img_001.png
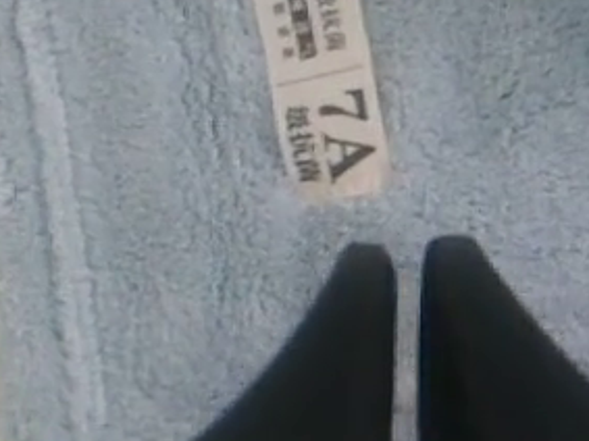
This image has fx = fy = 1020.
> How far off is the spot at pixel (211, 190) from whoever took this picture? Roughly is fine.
20 cm, roughly.
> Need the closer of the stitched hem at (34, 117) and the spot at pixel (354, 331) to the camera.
The spot at pixel (354, 331) is nearer the lens.
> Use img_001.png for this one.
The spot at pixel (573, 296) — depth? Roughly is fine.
18 cm or so.
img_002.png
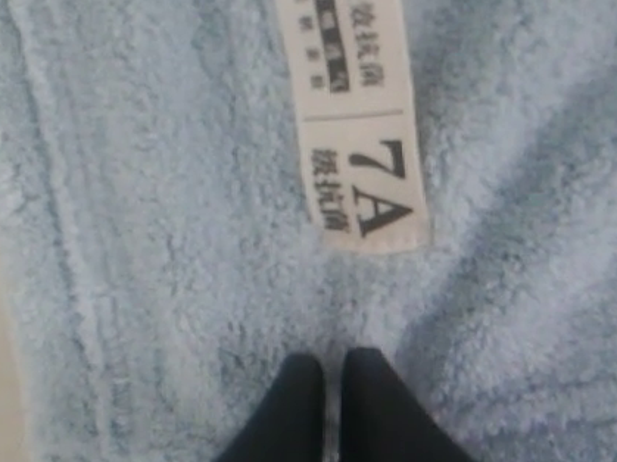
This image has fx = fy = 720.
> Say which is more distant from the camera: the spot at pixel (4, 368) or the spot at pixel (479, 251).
It's the spot at pixel (4, 368).
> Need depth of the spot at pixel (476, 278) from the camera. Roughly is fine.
Roughly 12 cm.
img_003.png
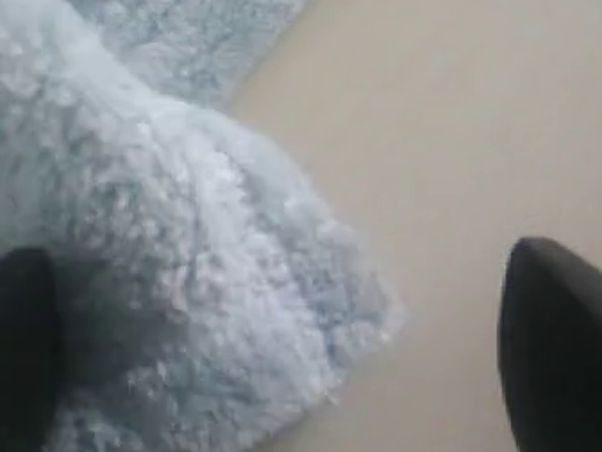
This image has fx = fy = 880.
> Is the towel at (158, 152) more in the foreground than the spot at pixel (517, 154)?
yes
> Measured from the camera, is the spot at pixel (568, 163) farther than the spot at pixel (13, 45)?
yes
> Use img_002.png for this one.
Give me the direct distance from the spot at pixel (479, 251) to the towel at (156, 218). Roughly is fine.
roughly 6 cm
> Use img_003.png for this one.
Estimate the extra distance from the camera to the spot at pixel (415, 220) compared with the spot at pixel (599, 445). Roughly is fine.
Estimated 5 cm.
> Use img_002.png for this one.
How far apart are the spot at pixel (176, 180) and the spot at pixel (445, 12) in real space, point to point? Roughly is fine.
About 5 cm, straight-line.
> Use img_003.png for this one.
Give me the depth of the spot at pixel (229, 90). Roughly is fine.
About 15 cm from the camera.
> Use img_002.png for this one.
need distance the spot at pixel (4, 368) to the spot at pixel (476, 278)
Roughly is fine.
Best guess: 10 cm.
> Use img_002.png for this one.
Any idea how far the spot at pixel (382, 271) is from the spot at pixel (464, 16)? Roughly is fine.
Roughly 4 cm.
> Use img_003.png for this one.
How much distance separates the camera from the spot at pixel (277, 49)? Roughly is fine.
It's about 15 cm away.
